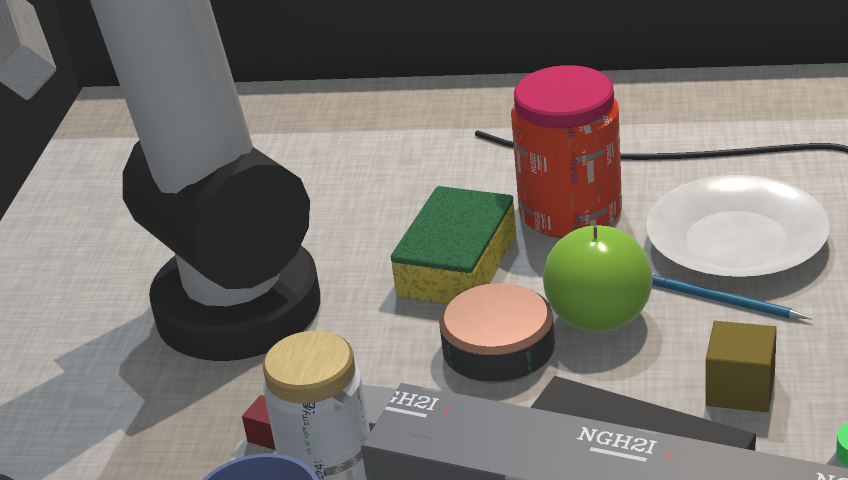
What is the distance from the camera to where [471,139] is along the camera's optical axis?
55.61 inches

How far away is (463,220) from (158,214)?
0.815 feet

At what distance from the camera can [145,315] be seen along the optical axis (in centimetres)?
123.7

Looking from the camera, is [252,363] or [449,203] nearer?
[252,363]

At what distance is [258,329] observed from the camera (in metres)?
1.16

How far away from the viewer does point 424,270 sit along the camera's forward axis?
119.4 centimetres

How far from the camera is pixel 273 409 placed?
953mm

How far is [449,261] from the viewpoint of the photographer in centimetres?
118.5

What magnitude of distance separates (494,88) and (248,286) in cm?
43.4

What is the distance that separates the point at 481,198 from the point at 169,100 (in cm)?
30.1

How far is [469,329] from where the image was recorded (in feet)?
3.68

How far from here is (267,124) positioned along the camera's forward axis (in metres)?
1.48

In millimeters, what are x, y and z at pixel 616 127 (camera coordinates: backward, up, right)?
(-1228, 91, 155)

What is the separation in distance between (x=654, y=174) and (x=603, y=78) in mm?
135

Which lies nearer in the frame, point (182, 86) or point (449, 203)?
point (182, 86)

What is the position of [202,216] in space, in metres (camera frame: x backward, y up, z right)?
(-1.096, 0.017, -0.159)

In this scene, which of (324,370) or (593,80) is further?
(593,80)
